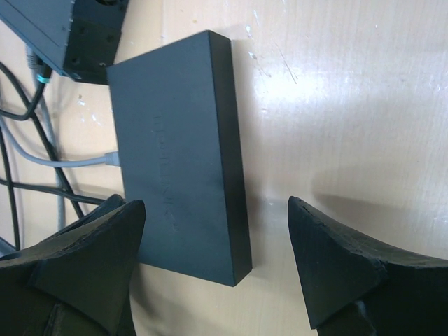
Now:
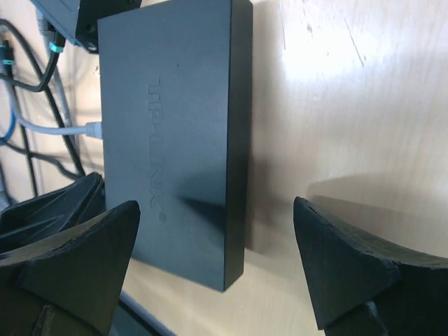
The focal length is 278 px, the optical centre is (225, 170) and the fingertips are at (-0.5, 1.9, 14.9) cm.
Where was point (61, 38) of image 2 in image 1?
[49, 71]
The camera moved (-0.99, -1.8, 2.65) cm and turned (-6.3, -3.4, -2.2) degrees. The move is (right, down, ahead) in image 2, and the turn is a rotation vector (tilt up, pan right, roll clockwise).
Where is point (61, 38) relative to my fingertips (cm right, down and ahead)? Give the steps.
Same point in image 1: (49, 71)
Lens distortion: small
Without the rotation = (49, 71) rotated by (6.3, 3.4, 2.2) degrees = (68, 33)
Parallax in x = 68 − 61 = 7 px, too small to triangulate
Depth by eye ≈ 22.6 cm
Right of the camera ≈ -13.5 cm
Down from the camera ≈ -10.8 cm
Offset = (right, down, depth) − fingertips = (-13.5, -10.8, 22.6) − (-0.5, 1.9, 14.9) = (-13.0, -12.7, 7.7) cm
Between the fingers? no
